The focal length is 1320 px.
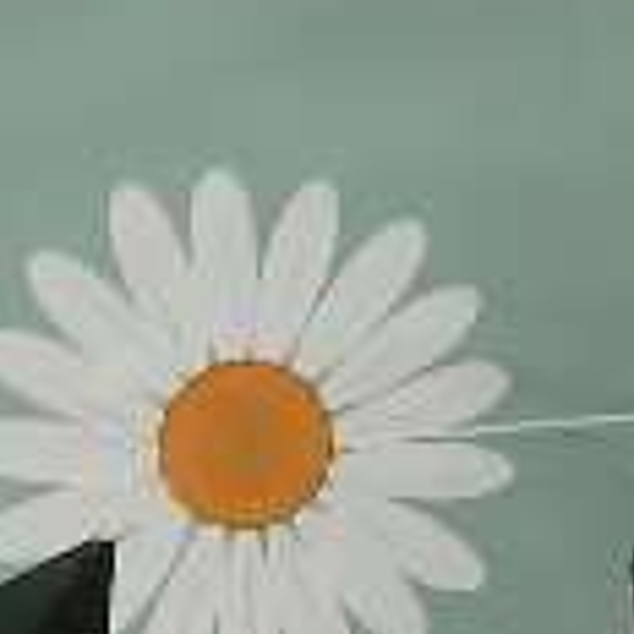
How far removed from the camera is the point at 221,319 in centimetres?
28.1

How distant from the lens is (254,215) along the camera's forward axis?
0.281 meters

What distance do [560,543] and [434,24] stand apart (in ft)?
0.390

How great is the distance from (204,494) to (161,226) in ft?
0.189

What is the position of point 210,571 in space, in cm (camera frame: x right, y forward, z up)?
(-2.3, 28.3, -5.5)

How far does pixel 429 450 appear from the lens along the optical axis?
0.947 ft

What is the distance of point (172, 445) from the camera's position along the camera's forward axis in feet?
0.920

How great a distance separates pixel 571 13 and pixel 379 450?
0.105 meters

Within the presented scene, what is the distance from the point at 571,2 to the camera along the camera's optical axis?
11.41 inches

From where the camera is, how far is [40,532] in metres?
0.277

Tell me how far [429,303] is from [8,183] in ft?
0.301

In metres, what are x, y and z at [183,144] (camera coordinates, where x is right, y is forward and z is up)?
(-0.028, 0.279, 0.036)

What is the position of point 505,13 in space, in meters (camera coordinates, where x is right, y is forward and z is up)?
(0.041, 0.288, 0.066)

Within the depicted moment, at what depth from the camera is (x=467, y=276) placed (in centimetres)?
28.8

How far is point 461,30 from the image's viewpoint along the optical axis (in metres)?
0.286

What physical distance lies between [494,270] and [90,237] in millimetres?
87

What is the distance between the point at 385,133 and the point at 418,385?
55 mm

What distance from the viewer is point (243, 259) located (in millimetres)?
281
